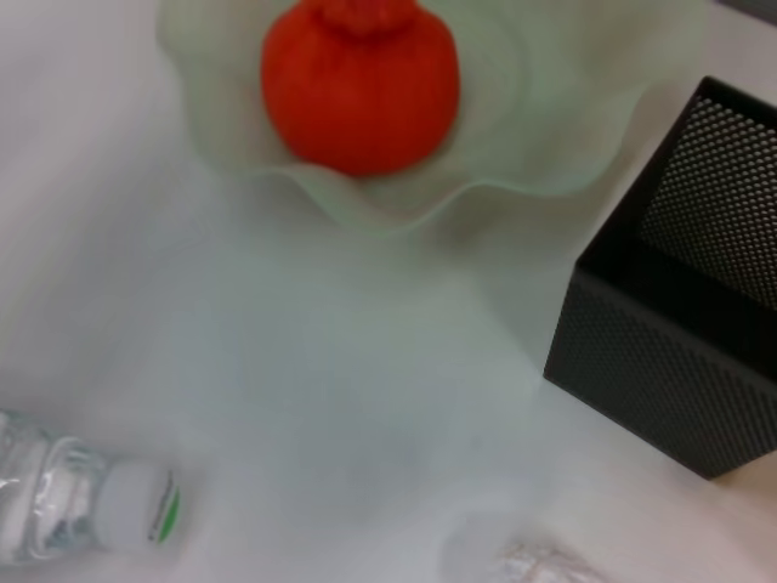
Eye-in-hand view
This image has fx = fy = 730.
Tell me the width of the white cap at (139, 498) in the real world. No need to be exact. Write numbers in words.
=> Twenty-seven millimetres.
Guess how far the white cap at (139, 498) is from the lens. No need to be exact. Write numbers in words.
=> Two hundred fifty-one millimetres.
